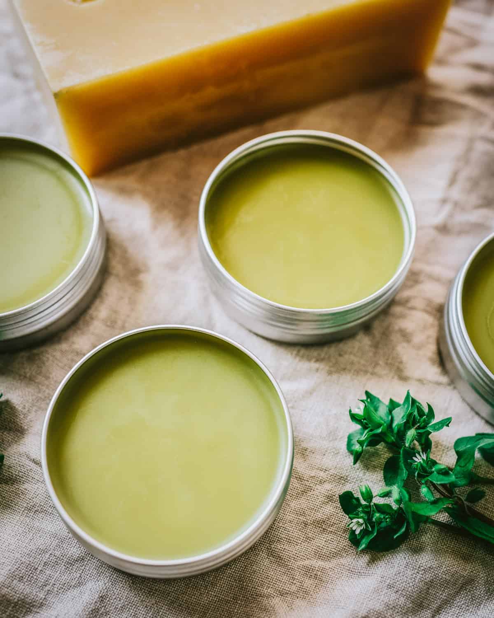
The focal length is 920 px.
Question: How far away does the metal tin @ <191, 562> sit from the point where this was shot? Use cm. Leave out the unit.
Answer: 23.6

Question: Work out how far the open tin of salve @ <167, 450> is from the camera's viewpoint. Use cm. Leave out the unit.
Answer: 25.7

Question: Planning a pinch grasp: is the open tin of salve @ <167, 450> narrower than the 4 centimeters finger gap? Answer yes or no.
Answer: No.

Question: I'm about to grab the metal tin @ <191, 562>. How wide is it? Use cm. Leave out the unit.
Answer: 6.6

